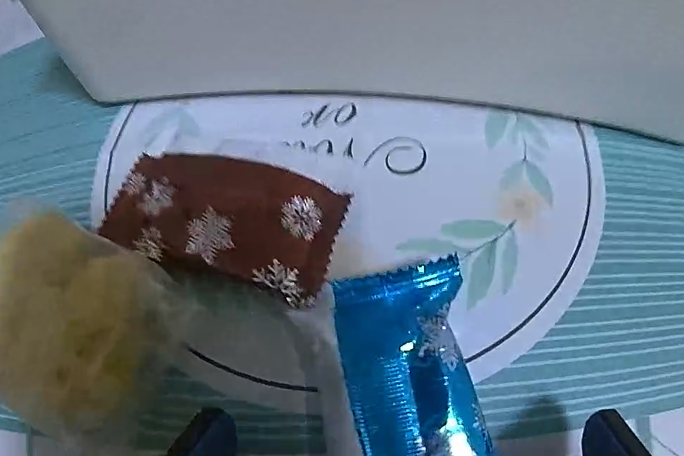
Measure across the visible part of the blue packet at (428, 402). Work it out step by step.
True span ≈ 3.0 cm
Edge pixels: (355, 425), (475, 389)
Span in the image = √((475 − 355)² + (425 − 389)²) = 125 px
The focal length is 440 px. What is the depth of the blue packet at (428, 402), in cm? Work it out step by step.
Distance from the camera = focal length × true span / span in the image = 440 × 3.0 / 125 = 10.6 cm
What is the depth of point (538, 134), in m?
0.161
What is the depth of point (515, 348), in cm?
13.0
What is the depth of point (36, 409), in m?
0.083
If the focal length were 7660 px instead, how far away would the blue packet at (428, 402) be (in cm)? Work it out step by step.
Distance from the camera = focal length × true span / span in the image = 7660 × 3.0 / 125 = 183.8 cm
